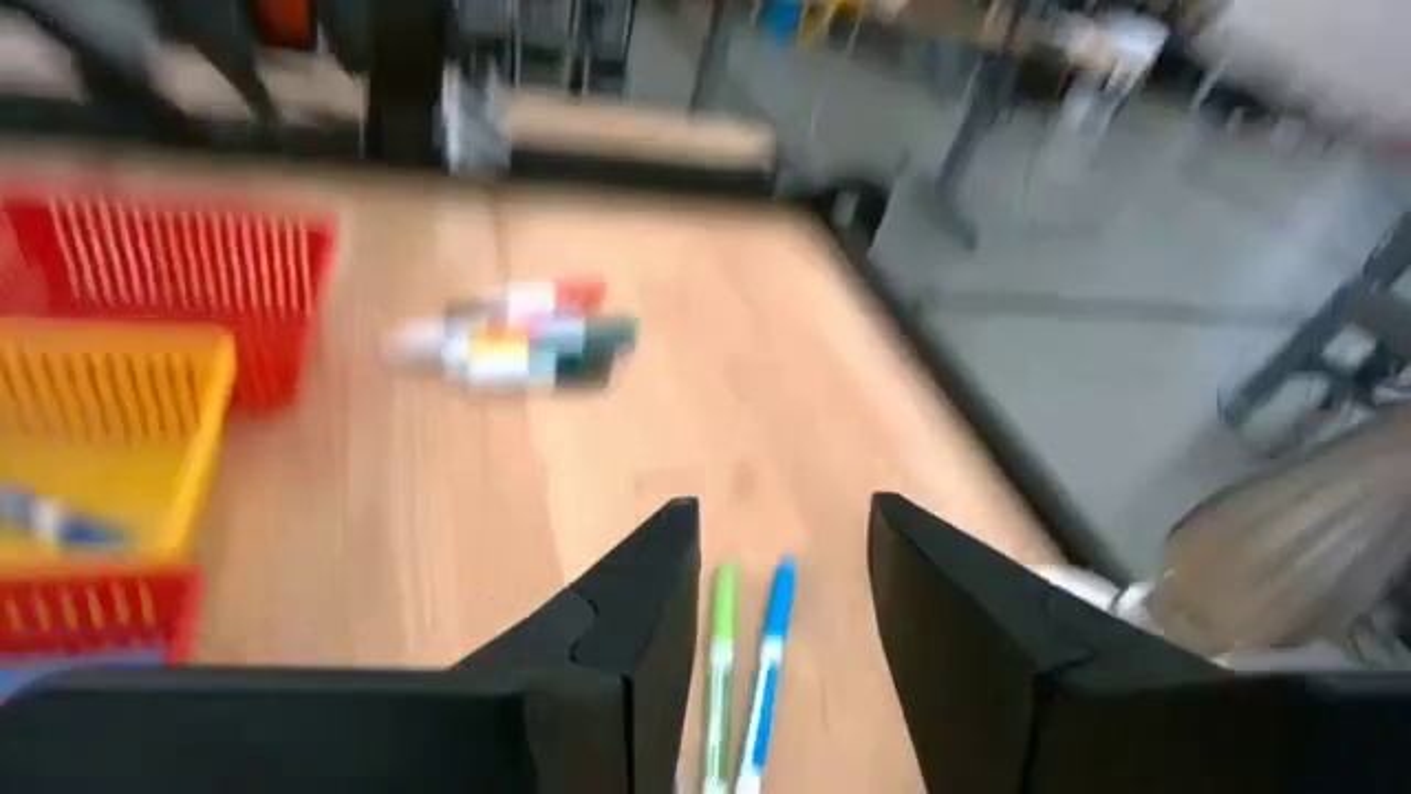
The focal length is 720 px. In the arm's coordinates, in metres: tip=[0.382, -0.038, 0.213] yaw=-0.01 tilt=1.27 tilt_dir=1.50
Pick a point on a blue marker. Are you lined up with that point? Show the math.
Blue marker: at (781, 594)
Where the gripper would land, going straight down: below the image
Offset right in the image ≈ 0.068 m
Offset up in the image ≈ 0.142 m
Image right, in the arm's axes = (cos(yaw), sin(yaw)) = (cos(-0.01), sin(-0.01)) = (1.000, -0.010)
Image up, in the arm's axes = (-sin(yaw), cos(yaw)) = (0.010, 1.000)
Move = offset right × image right + offset up × image up = 0.068 × (1.000, -0.010) + 0.142 × (0.010, 1.000) = (0.069, 0.141) m
Goal = tip + move = (0.382, -0.038) + (0.069, 0.141) = (0.451, 0.103) m
Distance to move = √(0.069² + 0.141²) = 0.157 m
Lined up (within 0.02 m)? 0.157 ≥ 0.02, so no
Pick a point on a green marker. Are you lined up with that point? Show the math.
Green marker: at (722, 627)
Where the gripper would land, going straight down: below the image
Offset right in the image ≈ 0.039 m
Offset up in the image ≈ 0.120 m
Image right, in the arm's axes = (cos(yaw), sin(yaw)) = (cos(-0.01), sin(-0.01)) = (1.000, -0.010)
Image up, in the arm's axes = (-sin(yaw), cos(yaw)) = (0.010, 1.000)
Move = offset right × image right + offset up × image up = 0.039 × (1.000, -0.010) + 0.120 × (0.010, 1.000) = (0.040, 0.120) m
Goal = tip + move = (0.382, -0.038) + (0.040, 0.120) = (0.422, 0.082) m
Distance to move = √(0.040² + 0.120²) = 0.126 m
Lined up (within 0.02 m)? 0.126 ≥ 0.02, so no
